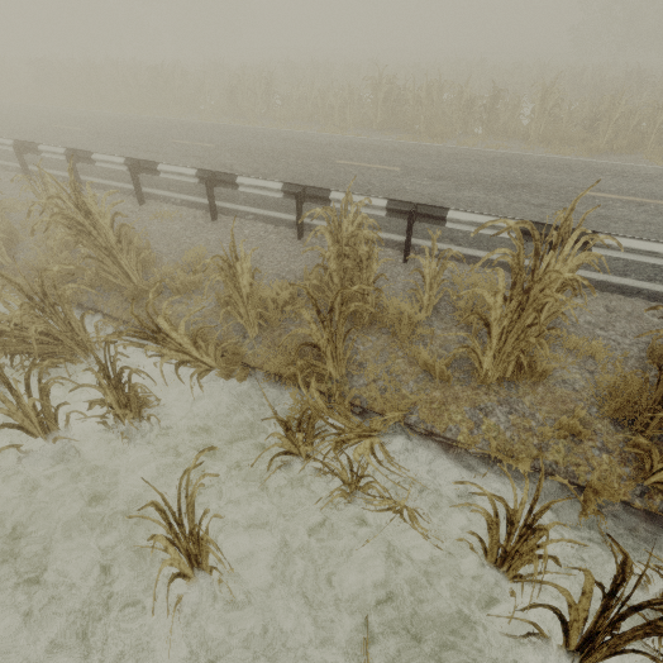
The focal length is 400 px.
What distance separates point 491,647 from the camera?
335 cm

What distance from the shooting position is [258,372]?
4961mm

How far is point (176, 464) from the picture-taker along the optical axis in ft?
15.1

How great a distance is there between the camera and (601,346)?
189 inches

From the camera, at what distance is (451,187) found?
8.88m

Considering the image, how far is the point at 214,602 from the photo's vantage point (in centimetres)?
356

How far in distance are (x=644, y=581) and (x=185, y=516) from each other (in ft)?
12.9

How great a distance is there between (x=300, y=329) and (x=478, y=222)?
12.4 feet

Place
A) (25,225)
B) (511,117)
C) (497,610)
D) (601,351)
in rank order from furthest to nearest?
(511,117)
(25,225)
(601,351)
(497,610)

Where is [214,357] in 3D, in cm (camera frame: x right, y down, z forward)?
(-139, 29, 479)

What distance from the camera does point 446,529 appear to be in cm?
400

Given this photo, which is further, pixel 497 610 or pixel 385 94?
pixel 385 94

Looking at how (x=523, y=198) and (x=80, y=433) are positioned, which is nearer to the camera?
(x=80, y=433)

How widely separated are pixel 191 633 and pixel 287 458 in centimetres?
168

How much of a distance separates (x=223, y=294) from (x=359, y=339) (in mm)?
2221

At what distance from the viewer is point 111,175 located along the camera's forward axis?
32.7 ft

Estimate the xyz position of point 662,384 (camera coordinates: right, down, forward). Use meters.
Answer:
(2.91, 0.45, 3.63)

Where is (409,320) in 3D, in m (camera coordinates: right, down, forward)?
(1.00, -0.16, 5.24)

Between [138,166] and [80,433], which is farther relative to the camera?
[138,166]

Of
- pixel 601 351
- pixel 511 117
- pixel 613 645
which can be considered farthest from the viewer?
pixel 511 117
